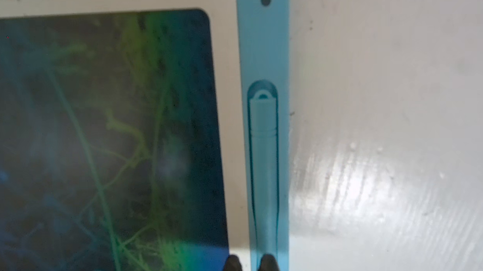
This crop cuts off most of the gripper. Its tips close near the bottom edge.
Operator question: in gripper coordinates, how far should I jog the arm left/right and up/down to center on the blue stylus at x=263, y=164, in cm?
right 0.4 centimetres and up 3.3 centimetres
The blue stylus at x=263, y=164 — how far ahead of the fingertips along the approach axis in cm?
1.4 centimetres
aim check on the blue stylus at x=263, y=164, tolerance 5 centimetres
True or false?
true
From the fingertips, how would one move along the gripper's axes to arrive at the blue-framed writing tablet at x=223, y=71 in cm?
left 0.9 centimetres, up 6.4 centimetres and forward 1.9 centimetres
